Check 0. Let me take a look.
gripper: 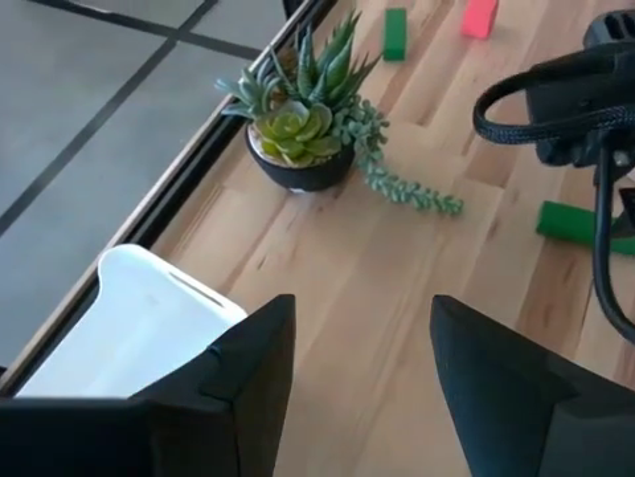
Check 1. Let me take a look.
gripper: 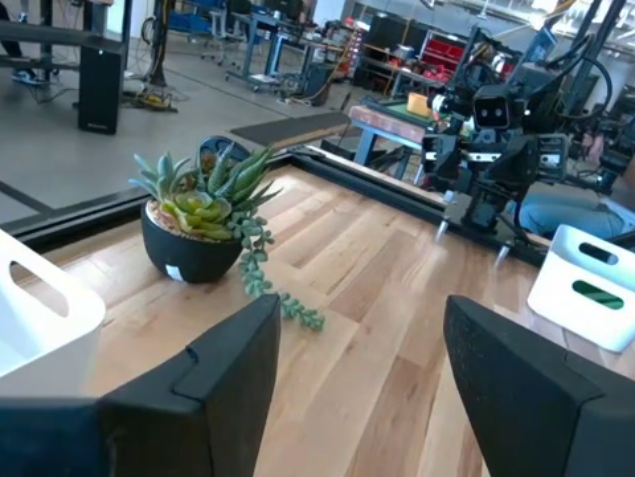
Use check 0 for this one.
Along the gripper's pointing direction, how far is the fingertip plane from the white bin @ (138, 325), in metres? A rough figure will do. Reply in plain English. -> The fingertips would come level with the white bin @ (138, 325) after a forward move of 0.21m.
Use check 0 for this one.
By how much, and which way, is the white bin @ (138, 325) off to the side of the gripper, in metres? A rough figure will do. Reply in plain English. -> Lining my fingers up with the white bin @ (138, 325) takes a sideways move of 0.17m to the left.
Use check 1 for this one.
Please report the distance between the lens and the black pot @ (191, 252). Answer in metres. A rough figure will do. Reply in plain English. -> Relative to the camera, the black pot @ (191, 252) sits at a depth of 0.38m.
